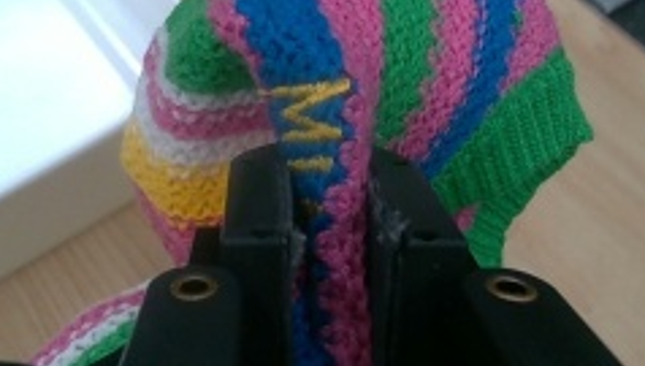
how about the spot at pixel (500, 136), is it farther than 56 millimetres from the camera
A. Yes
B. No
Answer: A
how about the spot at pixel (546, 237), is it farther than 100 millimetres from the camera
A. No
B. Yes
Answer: B
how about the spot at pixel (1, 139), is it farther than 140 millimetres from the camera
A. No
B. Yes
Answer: B
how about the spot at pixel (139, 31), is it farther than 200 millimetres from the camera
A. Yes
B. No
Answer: A
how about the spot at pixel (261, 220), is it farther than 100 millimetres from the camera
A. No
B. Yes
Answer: A
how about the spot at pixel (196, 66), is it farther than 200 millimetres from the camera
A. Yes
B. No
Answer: B
